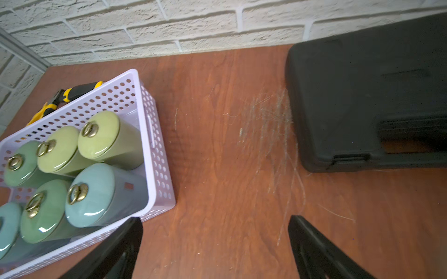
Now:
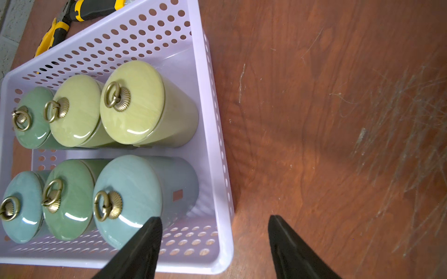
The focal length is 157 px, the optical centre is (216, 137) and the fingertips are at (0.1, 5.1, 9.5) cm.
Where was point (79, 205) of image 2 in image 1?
[53, 209]
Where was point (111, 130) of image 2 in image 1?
[83, 151]
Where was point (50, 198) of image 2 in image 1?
[32, 205]
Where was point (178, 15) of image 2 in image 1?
[132, 87]
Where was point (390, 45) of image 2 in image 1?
[245, 87]
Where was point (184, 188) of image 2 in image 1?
[134, 184]
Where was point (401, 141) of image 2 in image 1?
[259, 130]
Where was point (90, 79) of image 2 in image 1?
[72, 127]
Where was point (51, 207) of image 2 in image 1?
[31, 212]
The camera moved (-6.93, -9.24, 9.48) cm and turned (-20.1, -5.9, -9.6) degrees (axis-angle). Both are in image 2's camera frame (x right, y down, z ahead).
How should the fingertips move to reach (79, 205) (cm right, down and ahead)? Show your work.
Match in image 1: (53, 209)
Lens distortion: small
Without the rotation = (53, 209) rotated by (20.1, 5.9, 9.6) degrees = (88, 124)
Disparity in y = 124 − 205 = -81 px
Pixels from centre = 124 − 137 = -13 px
Depth = (focal length × move down − pixels from centre × move ahead) ÷ disparity = (157 × (-9.24) − (-13) × 9.48) ÷ (-81) = (-1450.68 − (-123.24)) ÷ (-81) = -1327.44 ÷ (-81) = 16.4 cm
Right of the camera ≈ -14.4 cm
Down from the camera ≈ 6.7 cm
Offset = (right, down, depth) − fingertips = (-14.4, 6.7, 16.4) − (0.1, 5.1, 9.5) = (-14.5, 1.6, 6.9) cm
Would the fingertips close on that exact spot? no
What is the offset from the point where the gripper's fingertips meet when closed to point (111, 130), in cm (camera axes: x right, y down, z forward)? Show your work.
Match in image 1: (83, 151)
Lens distortion: small
Without the rotation = (83, 151) rotated by (20.1, 5.9, 9.6) degrees = (107, 75)
Disparity in y = 75 − 130 = -55 px
Pixels from centre = 75 − 137 = -62 px
Depth = (focal length × move down − pixels from centre × move ahead) ÷ disparity = (157 × (-9.24) − (-62) × 9.48) ÷ (-55) = (-1450.68 − (-587.76)) ÷ (-55) = -862.92 ÷ (-55) = 15.7 cm
Right of the camera = (x − centre x) × depth ÷ focal length = (111 − 216) × 15.7 ÷ 157 = -10.5 cm
Down from the camera = (y − centre y) × depth ÷ focal length = (130 − 137) × 15.7 ÷ 157 = -0.7 cm
Offset = (right, down, depth) − fingertips = (-10.5, -0.7, 15.7) − (0.1, 5.1, 9.5) = (-10.6, -5.8, 6.2) cm
Would the fingertips close on that exact spot? no
